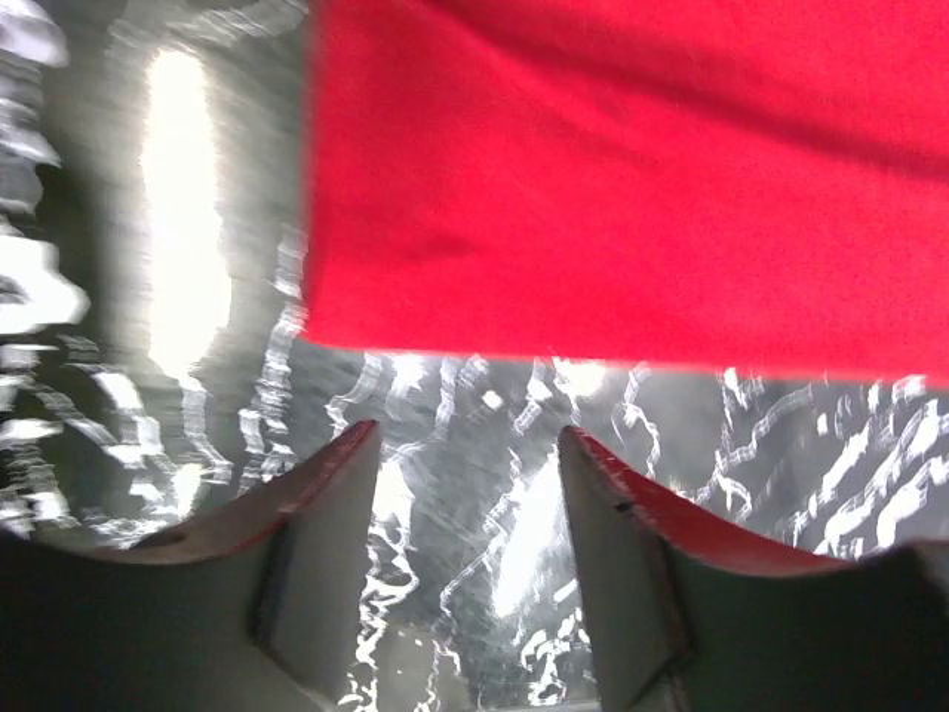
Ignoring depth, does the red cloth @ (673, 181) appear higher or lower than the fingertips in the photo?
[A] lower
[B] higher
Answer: B
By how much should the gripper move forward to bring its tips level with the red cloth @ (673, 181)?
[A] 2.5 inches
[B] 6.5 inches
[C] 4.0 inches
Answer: C
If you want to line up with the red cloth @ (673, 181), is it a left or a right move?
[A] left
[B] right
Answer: B
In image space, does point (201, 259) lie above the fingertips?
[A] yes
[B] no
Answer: A
